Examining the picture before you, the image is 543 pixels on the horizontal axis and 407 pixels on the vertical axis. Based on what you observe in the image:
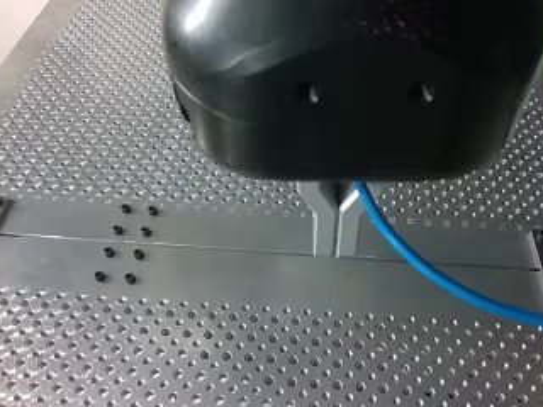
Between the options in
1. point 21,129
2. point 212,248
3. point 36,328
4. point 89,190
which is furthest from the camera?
point 21,129

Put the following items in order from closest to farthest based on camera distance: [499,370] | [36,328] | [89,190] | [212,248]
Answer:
1. [499,370]
2. [36,328]
3. [212,248]
4. [89,190]

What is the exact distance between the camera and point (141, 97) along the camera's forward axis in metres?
0.72

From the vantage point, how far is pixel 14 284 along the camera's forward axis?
52.0 cm

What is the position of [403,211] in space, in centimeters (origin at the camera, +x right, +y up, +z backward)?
(14.8, -0.9, -57.5)

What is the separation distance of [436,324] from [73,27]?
707 mm

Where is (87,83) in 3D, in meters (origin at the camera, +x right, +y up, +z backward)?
(-0.256, 0.166, -0.741)

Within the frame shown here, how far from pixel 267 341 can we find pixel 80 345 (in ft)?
0.55

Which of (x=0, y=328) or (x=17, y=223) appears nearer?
(x=0, y=328)

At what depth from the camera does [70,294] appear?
0.51 meters

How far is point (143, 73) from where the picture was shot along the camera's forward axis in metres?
0.76

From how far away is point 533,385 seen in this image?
17.29 inches

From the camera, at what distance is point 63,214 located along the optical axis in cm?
58.0

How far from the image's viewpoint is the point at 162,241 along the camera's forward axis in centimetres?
55.3

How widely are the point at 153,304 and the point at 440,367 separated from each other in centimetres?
27.3

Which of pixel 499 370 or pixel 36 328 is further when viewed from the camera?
pixel 36 328

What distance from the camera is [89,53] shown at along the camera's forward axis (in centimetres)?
79.3

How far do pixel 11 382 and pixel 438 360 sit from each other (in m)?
0.38

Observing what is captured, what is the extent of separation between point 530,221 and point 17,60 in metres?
0.73

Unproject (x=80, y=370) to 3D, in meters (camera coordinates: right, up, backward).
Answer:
(-0.167, -0.147, -0.458)

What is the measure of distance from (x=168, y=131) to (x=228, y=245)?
203 millimetres

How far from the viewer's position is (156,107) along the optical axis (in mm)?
704
